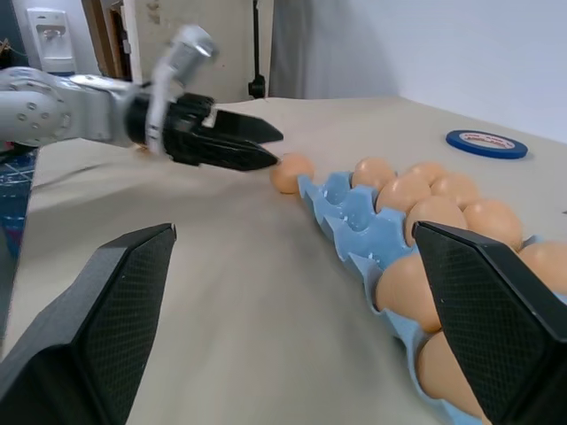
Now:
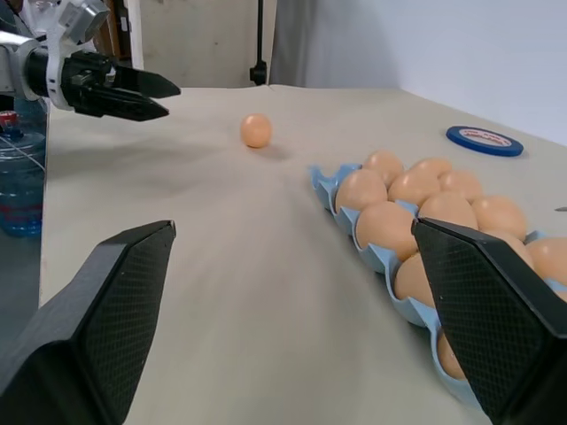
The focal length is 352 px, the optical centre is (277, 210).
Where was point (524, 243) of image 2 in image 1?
[519, 248]
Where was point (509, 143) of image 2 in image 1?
[512, 145]
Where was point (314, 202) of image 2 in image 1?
[303, 212]
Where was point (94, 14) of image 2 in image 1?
moved
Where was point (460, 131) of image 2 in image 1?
[460, 135]
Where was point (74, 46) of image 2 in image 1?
moved
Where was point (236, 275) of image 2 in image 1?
[214, 291]
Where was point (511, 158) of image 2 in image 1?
[514, 160]
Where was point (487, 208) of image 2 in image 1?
[481, 213]
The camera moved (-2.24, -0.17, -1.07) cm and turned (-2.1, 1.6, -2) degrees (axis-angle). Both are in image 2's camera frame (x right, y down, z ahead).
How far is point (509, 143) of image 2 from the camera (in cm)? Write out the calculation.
Match in image 1: (512, 145)
Lens distortion: small
Corrected for the turn = (512, 145) rotated by (2.1, -1.6, 2) degrees = (502, 141)
Disparity in x = 502 - 509 = -7 px, too small to triangulate
Estimated depth ≈ 60.0 cm
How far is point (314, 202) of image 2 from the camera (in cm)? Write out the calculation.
Match in image 1: (303, 212)
Lens distortion: small
Corrected for the turn = (303, 212) rotated by (2.1, -1.6, 2) degrees = (293, 200)
Disparity in x = 293 - 314 = -21 px
Pixels from centre = 293 - 277 = 16 px
Depth = (focal length * move right - pixels from centre * move ahead) / disparity = (352 * (-2.24) - 16 * (-1.07)) / (-21) = (-788.48 - (-17.12)) / (-21) = -771.36 / (-21) = 36.7 cm
